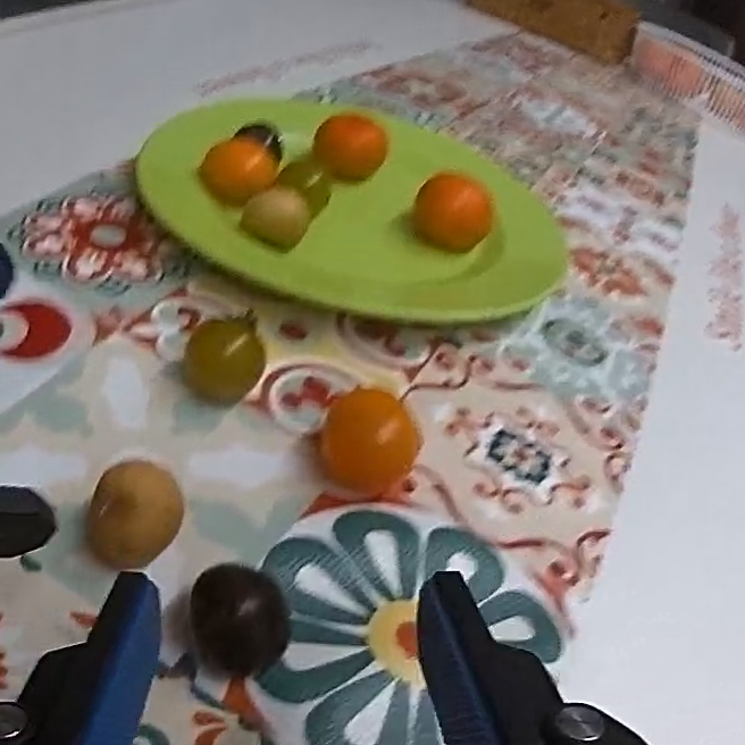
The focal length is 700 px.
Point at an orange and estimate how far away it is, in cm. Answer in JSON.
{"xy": [369, 440], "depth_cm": 20.9}
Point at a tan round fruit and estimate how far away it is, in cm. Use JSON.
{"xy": [136, 507], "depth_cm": 17.6}
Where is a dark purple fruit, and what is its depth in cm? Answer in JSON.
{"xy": [236, 609], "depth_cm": 16.3}
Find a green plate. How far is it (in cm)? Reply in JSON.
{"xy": [357, 260], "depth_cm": 31.5}
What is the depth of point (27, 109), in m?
0.40
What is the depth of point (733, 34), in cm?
171.6
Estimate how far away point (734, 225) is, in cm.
49.6
